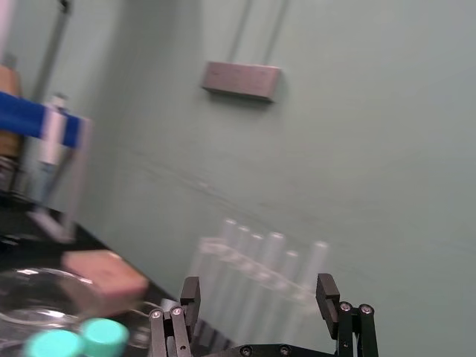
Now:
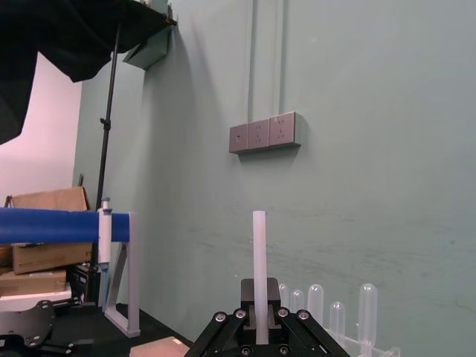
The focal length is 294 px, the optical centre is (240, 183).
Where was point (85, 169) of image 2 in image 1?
[20, 51]
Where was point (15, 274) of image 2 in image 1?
out of view
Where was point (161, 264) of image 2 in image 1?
[97, 179]
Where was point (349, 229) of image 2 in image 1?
[294, 193]
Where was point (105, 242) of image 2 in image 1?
[53, 142]
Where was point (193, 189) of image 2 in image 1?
[151, 113]
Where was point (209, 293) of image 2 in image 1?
[144, 218]
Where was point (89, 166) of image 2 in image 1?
[27, 49]
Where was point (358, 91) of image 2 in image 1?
[343, 70]
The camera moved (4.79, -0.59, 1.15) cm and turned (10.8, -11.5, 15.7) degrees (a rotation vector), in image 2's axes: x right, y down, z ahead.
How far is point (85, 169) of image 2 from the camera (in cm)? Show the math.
Match in image 1: (20, 51)
Lens distortion: small
With the camera's turn undone = (20, 51) rotated by (-10.8, 11.5, -15.7) degrees = (92, 170)
Disparity in x = 92 - 85 = 7 px, too small to triangulate
Depth by eye: about 222.9 cm
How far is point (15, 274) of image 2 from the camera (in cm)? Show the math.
Match in image 1: out of view, so can't triangulate
Depth by eye: about 159.4 cm
